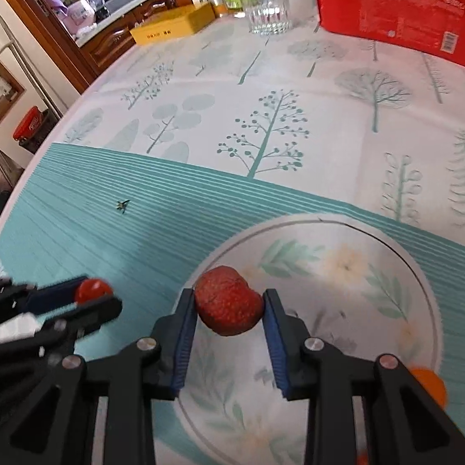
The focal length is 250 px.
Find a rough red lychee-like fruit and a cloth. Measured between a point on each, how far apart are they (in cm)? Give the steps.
Rough red lychee-like fruit: pixel (227, 306), depth ≈ 10.4 cm
Cloth: pixel (344, 259), depth ≈ 16.5 cm
Offset in the image plane ≈ 8.3 cm
Depth offset = 16.5 - 10.4 = 6.1 cm
Distance = √(offset in the image plane² + depth offset²) = √(8.3² + 6.1²) = 10.3 cm
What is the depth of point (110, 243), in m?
0.227
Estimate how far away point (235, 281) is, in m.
0.110
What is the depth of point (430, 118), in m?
0.188
